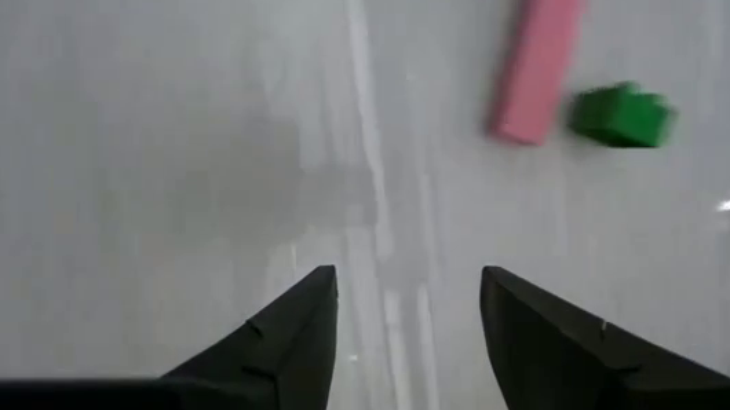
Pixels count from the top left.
Check whether the distance from the camera to the pink block located at <537, 59> is below 0.1 m.
No.

Check whether the distance from the camera to the green block located at <623, 114> is below 0.092 m.
No.

Check whether the distance from the camera to point <613, 248> is below 0.5 m.
Yes.

Check whether the distance from the camera to point <266, 178> is below 0.08 m.
No.

Check whether the distance from the camera to point <283, 252> is below 0.3 m.
Yes.

Check whether the distance from the camera to point <424, 300> is below 0.14 m.
No.

How far away from the viewer does point <514, 99> sit (m)? Round it.
Roughly 0.21 m from the viewpoint.

Depth to point <185, 134>, please. [m] Round it.
Its depth is about 0.20 m.

